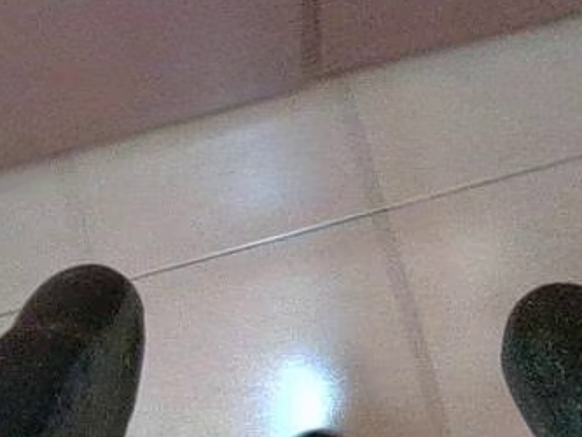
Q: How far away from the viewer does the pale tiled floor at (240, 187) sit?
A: About 0.699 m.
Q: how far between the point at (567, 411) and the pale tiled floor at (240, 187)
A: About 0.621 m.
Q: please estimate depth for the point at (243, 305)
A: About 0.683 m.
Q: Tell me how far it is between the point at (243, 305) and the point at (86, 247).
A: About 0.169 m.
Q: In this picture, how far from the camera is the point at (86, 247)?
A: About 0.697 m.
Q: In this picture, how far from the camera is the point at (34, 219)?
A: About 0.698 m.
